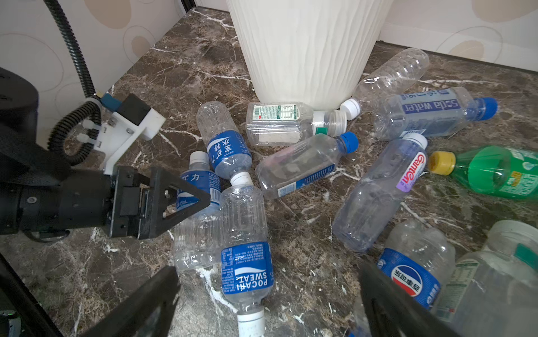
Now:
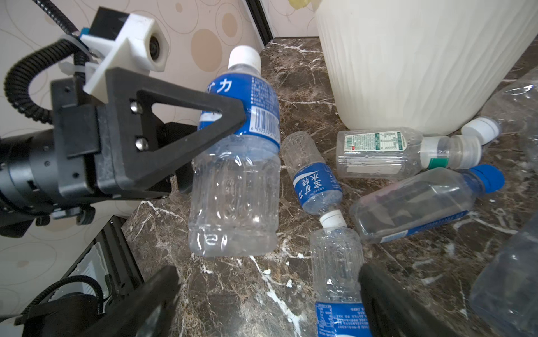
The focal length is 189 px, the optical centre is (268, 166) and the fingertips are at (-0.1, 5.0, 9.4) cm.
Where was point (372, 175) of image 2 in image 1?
[277, 144]
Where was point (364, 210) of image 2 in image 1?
[265, 169]
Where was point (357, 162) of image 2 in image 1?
[263, 129]
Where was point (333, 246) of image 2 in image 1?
[237, 200]
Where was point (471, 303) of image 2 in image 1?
[334, 230]
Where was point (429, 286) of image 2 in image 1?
[311, 224]
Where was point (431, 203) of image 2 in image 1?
[313, 160]
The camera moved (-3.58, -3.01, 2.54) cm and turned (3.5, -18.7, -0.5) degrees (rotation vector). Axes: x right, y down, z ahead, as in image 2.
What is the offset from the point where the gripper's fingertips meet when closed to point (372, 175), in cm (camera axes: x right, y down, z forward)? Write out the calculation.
Match in image 1: (277, 144)
Lens distortion: small
With the camera's turn undone = (277, 144) rotated by (-3.5, 18.7, 0.5) degrees = (342, 155)
Shift in x = 342 − 372 = -30 px
Pixels from centre = 342 − 268 = 74 px
Depth = (focal length × move right − pixels from centre × move ahead) ÷ shift = (189 × (-3.58) − 74 × 2.54) ÷ (-30) = (-676.62 − 187.96) ÷ (-30) = -864.58 ÷ (-30) = 28.8 cm
Right of the camera = (x − centre x) × depth ÷ focal length = (372 − 268) × 28.8 ÷ 189 = 15.8 cm
Down from the camera = (y − centre y) × depth ÷ focal length = (175 − 166) × 28.8 ÷ 189 = 1.4 cm
Offset = (right, down, depth) − fingertips = (15.8, 1.4, 28.8) − (-0.1, 5.0, 9.4) = (15.9, -3.6, 19.4) cm
Would the fingertips close on that exact spot? no
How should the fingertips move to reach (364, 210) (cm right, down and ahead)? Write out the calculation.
Match in image 1: (265, 169)
Lens distortion: small
With the camera's turn undone = (265, 169) rotated by (-3.5, 18.7, 0.5) degrees = (329, 181)
Shift in x = 329 − 364 = -35 px
Pixels from centre = 329 − 268 = 61 px
Depth = (focal length × move right − pixels from centre × move ahead) ÷ shift = (189 × (-3.58) − 61 × 2.54) ÷ (-35) = (-676.62 − 154.94) ÷ (-35) = -831.56 ÷ (-35) = 23.8 cm
Right of the camera ≈ 12.0 cm
Down from the camera ≈ 5.2 cm
Offset = (right, down, depth) − fingertips = (12.0, 5.2, 23.8) − (-0.1, 5.0, 9.4) = (12.1, 0.2, 14.4) cm
Would the fingertips close on that exact spot? no
